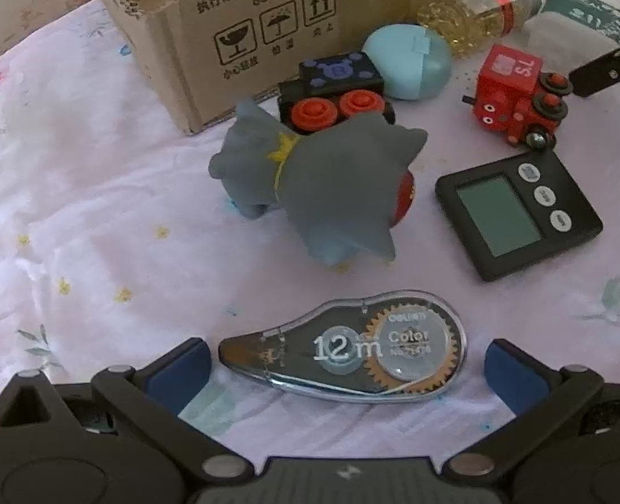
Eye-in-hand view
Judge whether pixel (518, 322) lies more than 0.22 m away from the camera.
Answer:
No.
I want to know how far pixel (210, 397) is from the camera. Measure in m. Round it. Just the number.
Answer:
0.15
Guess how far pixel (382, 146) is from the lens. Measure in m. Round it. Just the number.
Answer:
0.15
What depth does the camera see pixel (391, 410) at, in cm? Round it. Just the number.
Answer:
14
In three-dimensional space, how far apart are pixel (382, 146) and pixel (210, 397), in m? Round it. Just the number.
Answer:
0.11
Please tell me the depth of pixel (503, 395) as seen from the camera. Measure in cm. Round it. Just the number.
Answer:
12
